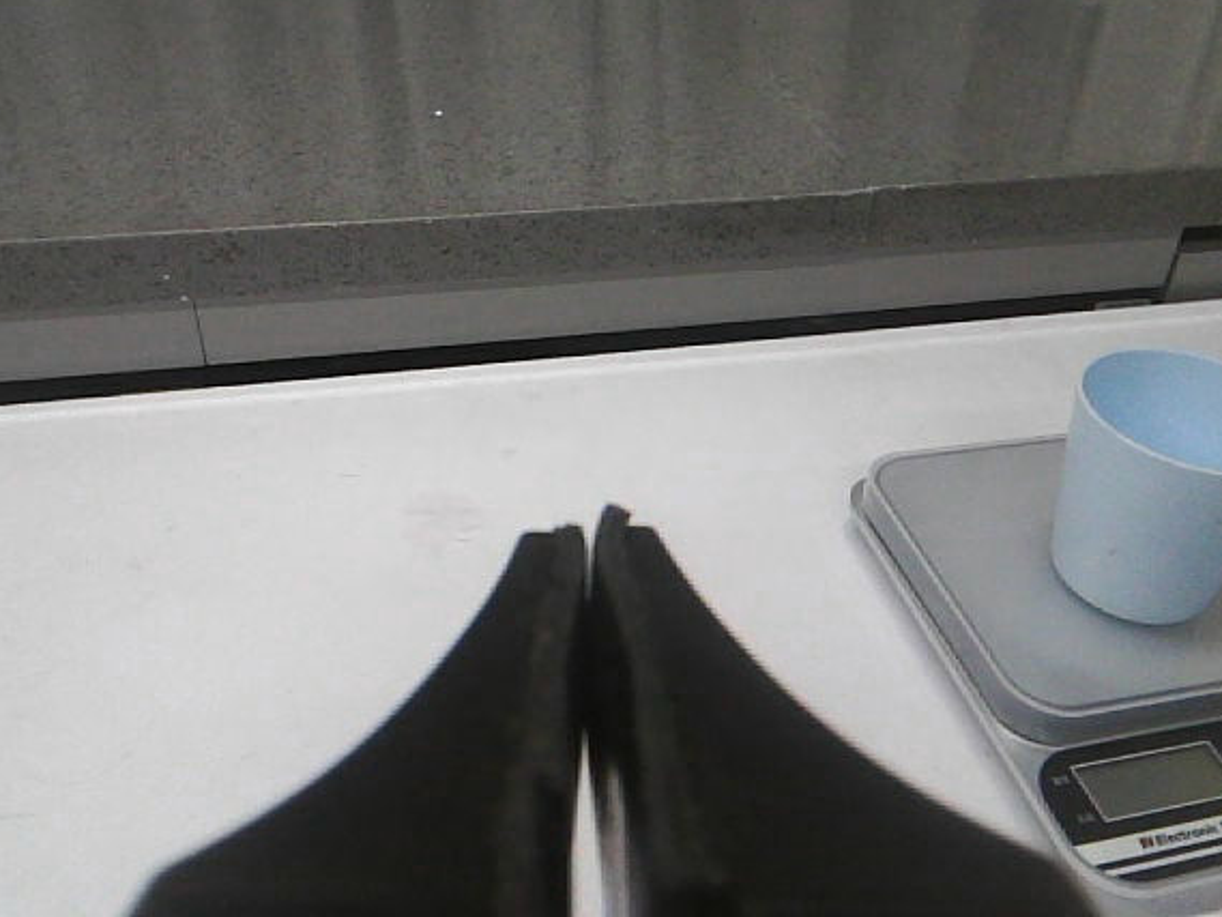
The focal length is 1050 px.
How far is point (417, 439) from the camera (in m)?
0.544
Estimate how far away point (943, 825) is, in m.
0.063
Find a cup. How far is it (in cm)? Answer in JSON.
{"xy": [1165, 503], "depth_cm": 34.9}
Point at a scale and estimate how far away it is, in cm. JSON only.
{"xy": [1130, 729], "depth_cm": 36.8}
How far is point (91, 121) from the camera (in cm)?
65.6
